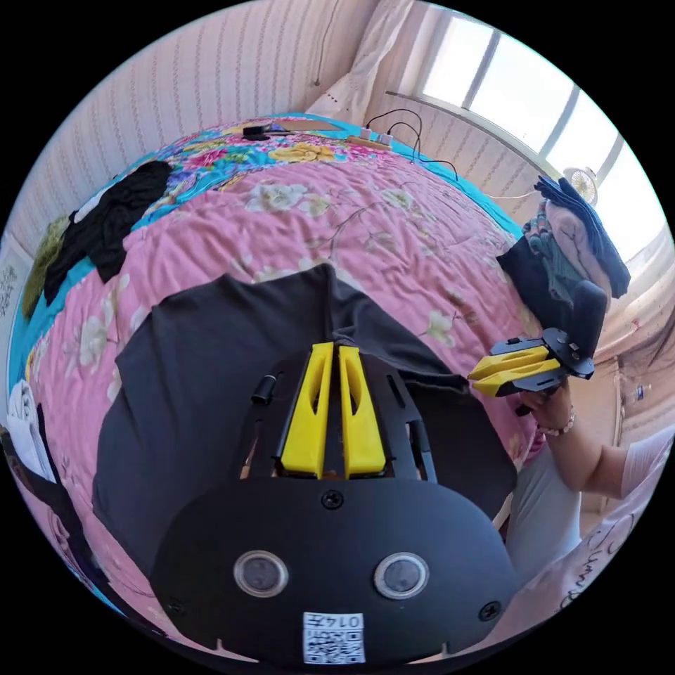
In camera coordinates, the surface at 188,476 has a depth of 5.6 inches.
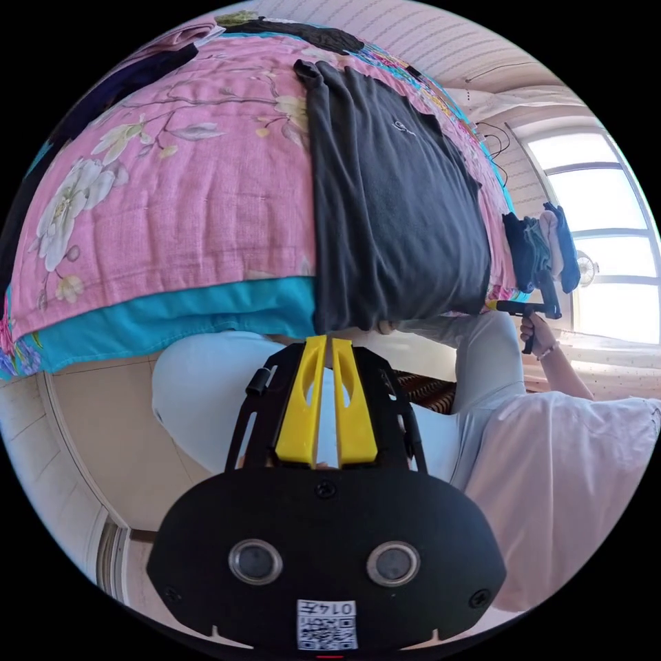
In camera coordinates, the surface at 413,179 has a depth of 8.7 inches.
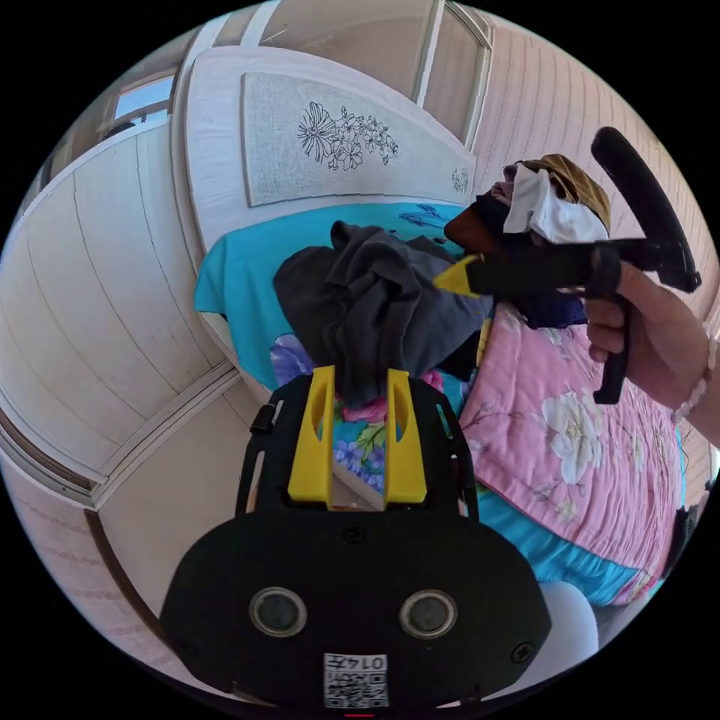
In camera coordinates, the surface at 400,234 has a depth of 19.2 inches.
